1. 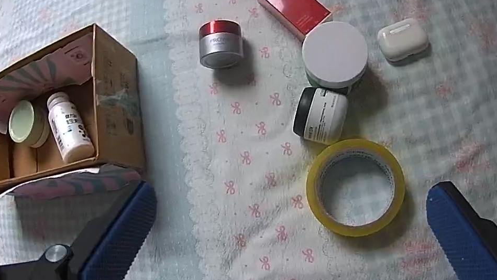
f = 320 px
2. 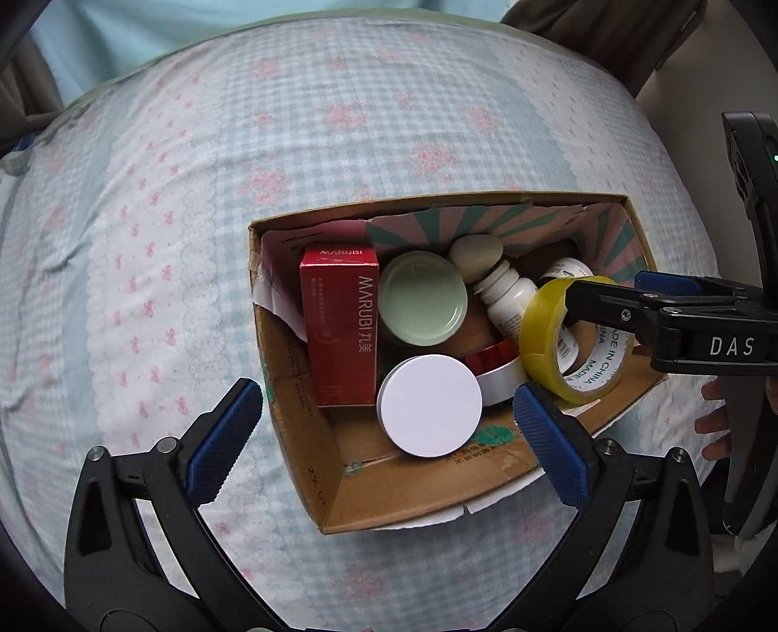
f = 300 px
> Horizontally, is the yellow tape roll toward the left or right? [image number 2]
Right
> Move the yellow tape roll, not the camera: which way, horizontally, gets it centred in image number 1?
Left
